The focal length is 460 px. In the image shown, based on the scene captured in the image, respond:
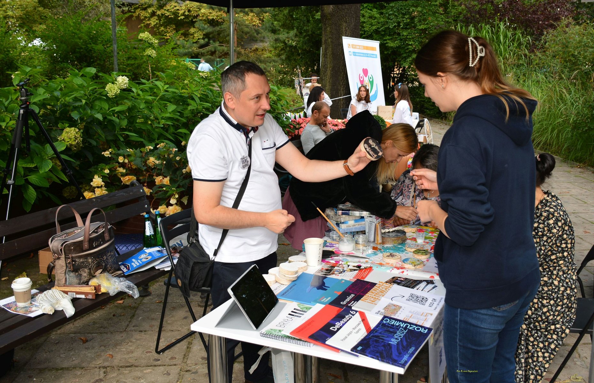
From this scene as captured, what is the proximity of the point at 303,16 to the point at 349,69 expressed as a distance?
1188cm

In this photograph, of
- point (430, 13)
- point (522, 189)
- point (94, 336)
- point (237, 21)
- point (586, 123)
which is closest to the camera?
point (522, 189)

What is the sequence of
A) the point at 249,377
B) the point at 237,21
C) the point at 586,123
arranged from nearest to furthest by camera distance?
1. the point at 249,377
2. the point at 586,123
3. the point at 237,21

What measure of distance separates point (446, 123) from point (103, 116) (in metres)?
13.1

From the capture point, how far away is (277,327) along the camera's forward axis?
171cm

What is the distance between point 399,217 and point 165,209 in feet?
6.44

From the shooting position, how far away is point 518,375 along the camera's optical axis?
2355 millimetres

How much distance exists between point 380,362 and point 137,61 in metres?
5.82

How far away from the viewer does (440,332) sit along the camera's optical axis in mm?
2113

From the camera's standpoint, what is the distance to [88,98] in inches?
166

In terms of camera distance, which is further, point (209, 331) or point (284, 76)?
point (284, 76)

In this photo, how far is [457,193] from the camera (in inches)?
55.9

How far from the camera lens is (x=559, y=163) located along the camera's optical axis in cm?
962

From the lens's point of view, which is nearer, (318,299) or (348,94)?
(318,299)

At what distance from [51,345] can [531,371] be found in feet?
9.81

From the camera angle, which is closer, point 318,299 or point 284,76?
point 318,299

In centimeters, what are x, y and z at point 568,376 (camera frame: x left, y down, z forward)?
(-164, 112, 279)

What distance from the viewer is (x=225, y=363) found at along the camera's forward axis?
1.81m

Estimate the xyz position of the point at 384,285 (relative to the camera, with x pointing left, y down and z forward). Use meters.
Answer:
(-0.40, 0.43, 2.08)

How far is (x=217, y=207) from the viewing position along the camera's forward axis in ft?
6.76

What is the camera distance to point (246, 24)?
24.2 meters

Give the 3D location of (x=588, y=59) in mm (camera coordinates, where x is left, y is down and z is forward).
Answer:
(-6481, -2933, 10266)

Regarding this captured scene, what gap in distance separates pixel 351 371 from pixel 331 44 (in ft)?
25.7
